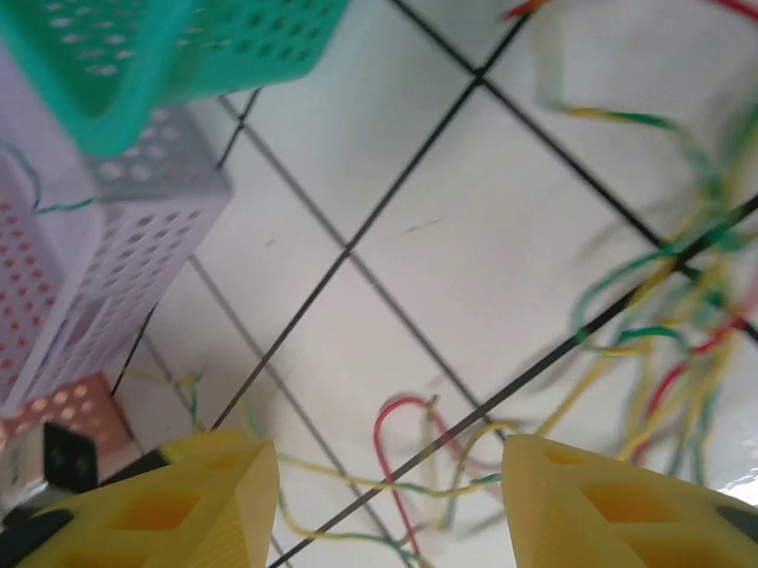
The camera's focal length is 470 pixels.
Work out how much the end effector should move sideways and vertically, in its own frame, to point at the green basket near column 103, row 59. left by 10.9 centimetres and up by 7.2 centimetres
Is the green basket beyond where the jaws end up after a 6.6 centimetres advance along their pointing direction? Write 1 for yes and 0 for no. 1
